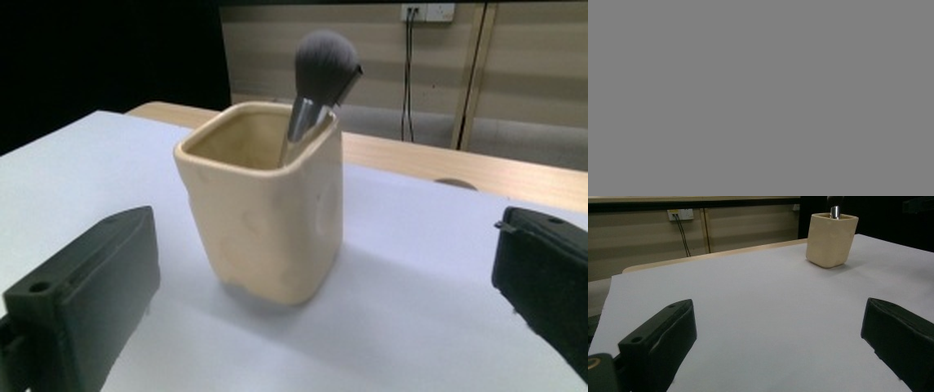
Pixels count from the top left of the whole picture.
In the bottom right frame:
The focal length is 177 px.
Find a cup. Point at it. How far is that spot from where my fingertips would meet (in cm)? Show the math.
Where the fingertips would meet: at (777, 304), depth ≈ 11.2 cm
Cup: at (832, 239), depth ≈ 36.4 cm
Forward = object depth - fingertip depth = 36.4 - 11.2 = 25.2 cm
Right of the fingertips ≈ 13.8 cm
Down from the fingertips ≈ -11.8 cm
Straight-line distance = √(forward² + right² + down²) = √(25.2² + 13.8² + (-11.8)²) = 31.1 cm
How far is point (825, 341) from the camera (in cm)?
22.2
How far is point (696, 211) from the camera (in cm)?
131.1
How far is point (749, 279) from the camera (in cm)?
35.3
